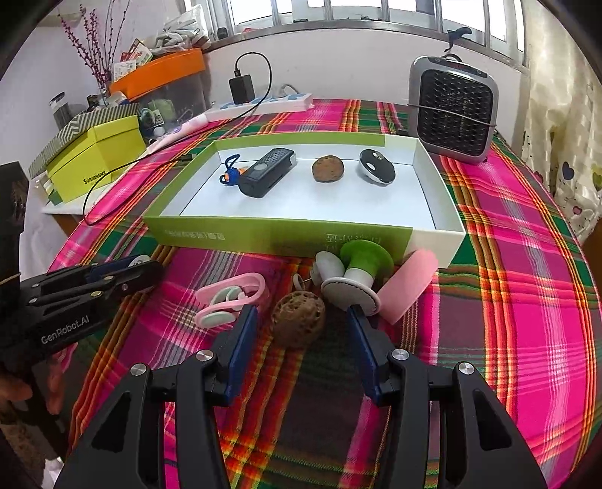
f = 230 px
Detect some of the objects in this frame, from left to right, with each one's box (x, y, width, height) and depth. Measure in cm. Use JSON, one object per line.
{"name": "plastic bin with orange lid", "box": [110, 49, 96, 94], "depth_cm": 40.6}
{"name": "green and white box", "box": [143, 132, 322, 136], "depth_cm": 18.9}
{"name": "pink plastic object", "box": [146, 114, 63, 41], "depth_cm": 40.6}
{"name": "pink plastic object", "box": [195, 273, 74, 55], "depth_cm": 13.6}
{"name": "white power strip", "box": [204, 94, 110, 28], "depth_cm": 38.7}
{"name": "black power adapter", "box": [229, 69, 26, 36], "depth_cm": 39.8}
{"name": "black remote control", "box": [238, 148, 58, 50], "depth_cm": 19.7}
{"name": "black and white round object", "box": [359, 149, 36, 36], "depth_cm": 19.8}
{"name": "pink plastic object", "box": [377, 249, 61, 75], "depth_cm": 11.1}
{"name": "gray electric heater", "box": [409, 56, 90, 107], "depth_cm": 18.3}

